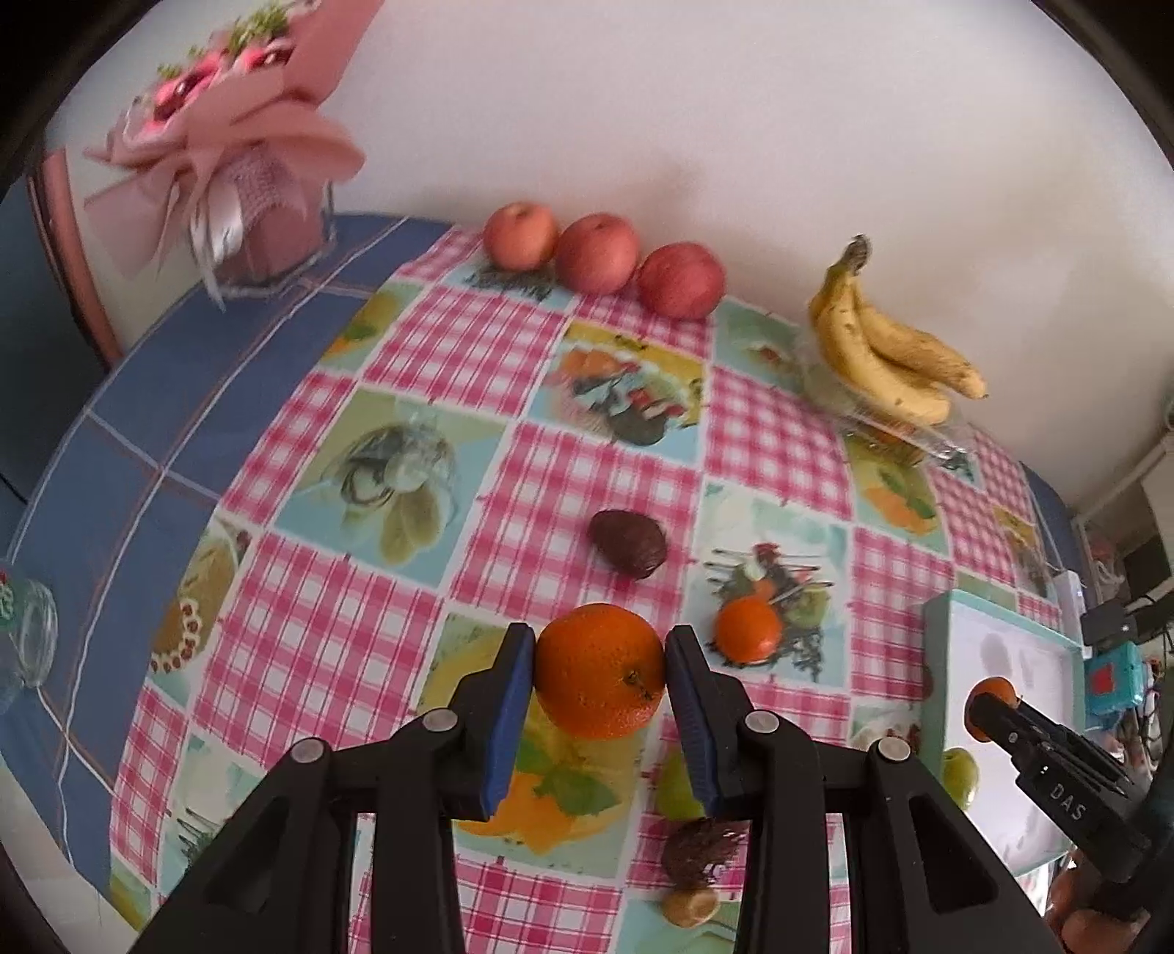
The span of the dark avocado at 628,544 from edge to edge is 4.3 cm.
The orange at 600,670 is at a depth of 10.9 cm.
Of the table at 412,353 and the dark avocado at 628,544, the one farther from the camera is the table.
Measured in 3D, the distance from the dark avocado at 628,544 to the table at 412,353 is 21.5 cm.
